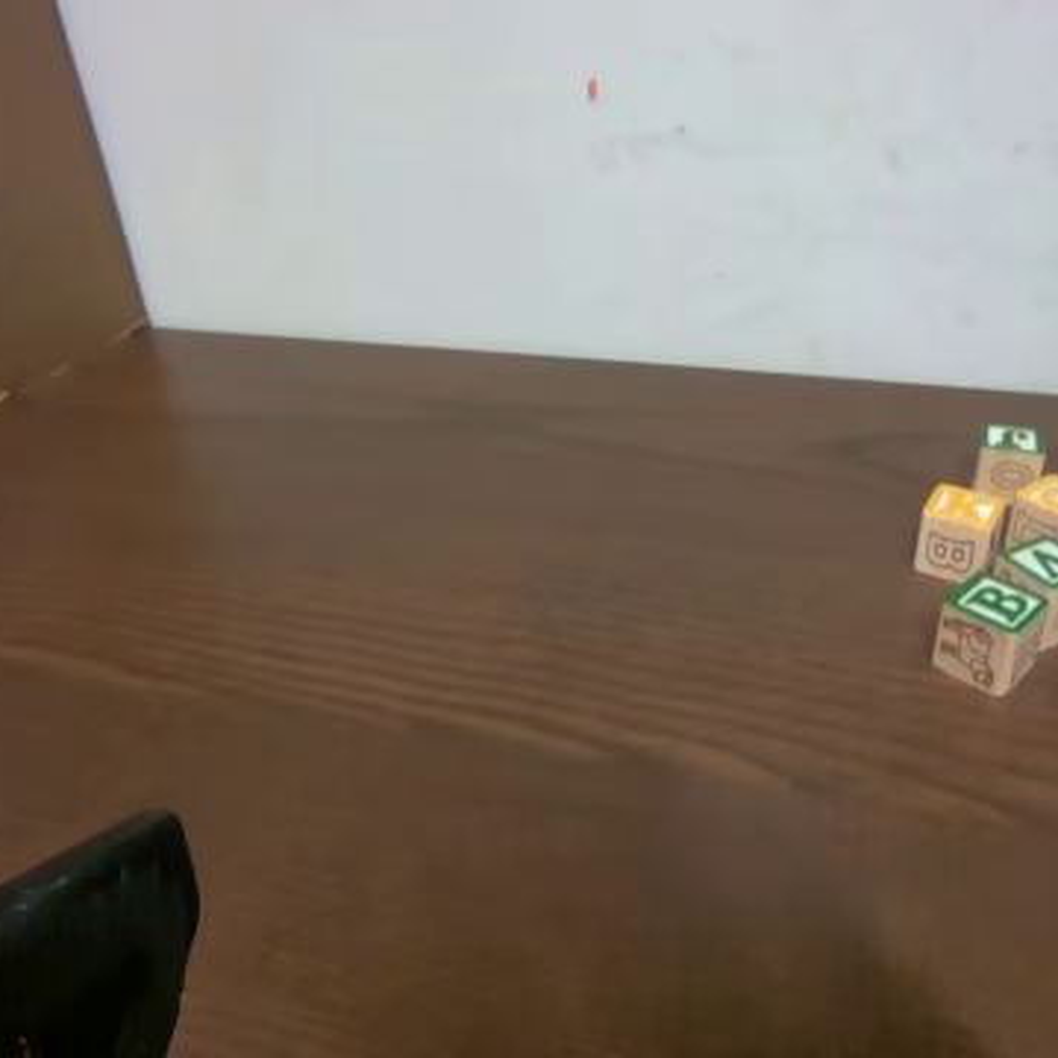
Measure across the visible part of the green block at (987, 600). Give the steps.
True size ~ 2.8 cm
Opposite edges: (959, 588), (1032, 619)
Apparent size = sqrt((1032 - 959)**2 + (619 - 588)**2) = 79 px
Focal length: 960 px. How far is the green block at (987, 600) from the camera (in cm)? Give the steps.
Depth = focal length * true size / apparent size = 960 * 2.8 / 79 = 34.0 cm
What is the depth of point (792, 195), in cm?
56.4
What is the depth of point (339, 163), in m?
0.617
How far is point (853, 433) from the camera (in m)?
0.543
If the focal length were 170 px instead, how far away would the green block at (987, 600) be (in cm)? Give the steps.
Depth = focal length * true size / apparent size = 170 * 2.8 / 79 = 6.0 cm
